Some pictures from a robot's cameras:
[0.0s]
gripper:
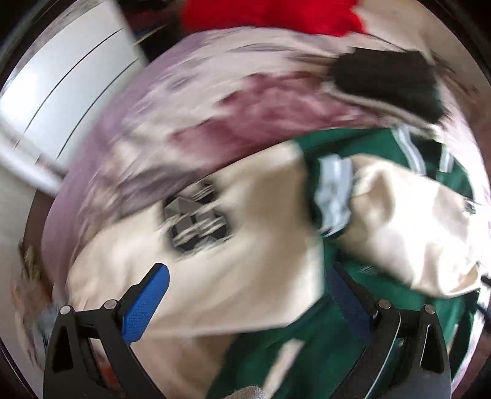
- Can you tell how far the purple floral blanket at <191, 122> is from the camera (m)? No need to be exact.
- Roughly 0.33m from the viewpoint.
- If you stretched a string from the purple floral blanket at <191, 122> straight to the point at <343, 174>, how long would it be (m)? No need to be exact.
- roughly 0.28m
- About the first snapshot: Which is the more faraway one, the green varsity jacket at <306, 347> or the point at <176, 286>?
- The point at <176, 286> is further.
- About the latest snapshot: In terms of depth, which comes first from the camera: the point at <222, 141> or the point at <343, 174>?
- The point at <343, 174> is nearer the lens.
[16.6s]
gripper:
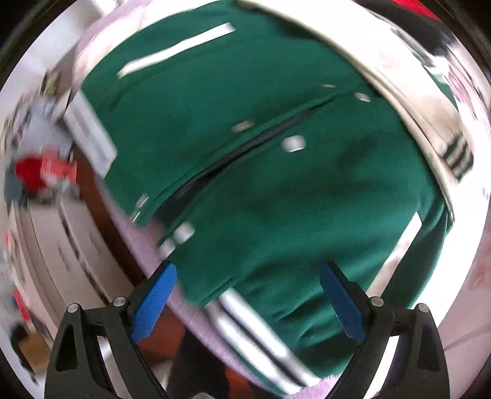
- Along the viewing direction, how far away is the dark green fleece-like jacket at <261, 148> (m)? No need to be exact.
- Around 0.14m.
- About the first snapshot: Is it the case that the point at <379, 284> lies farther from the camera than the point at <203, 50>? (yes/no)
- no
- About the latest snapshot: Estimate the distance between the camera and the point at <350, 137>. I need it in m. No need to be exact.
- Roughly 0.14m.
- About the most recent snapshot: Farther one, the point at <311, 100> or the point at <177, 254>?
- My answer is the point at <311, 100>.
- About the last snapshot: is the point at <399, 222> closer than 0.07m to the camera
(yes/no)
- no
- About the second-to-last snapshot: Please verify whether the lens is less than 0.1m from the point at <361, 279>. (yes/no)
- no
